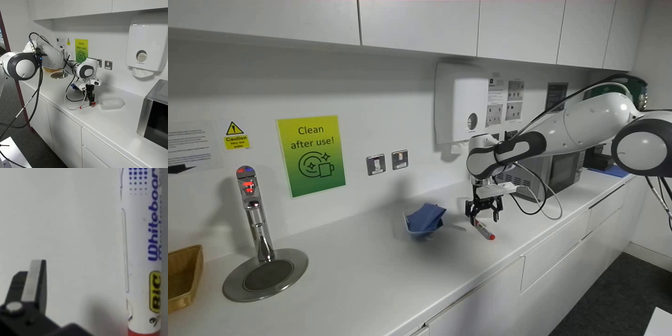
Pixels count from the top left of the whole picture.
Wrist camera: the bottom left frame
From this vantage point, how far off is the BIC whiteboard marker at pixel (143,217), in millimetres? ~172 millimetres
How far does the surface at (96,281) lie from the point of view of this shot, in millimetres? ~204 millimetres
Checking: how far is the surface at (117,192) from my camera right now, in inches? ~7.5 inches
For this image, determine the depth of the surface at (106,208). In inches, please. ~7.6 inches
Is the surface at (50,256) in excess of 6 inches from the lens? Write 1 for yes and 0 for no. 1
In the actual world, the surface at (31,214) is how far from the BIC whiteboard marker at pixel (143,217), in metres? ~0.061 metres
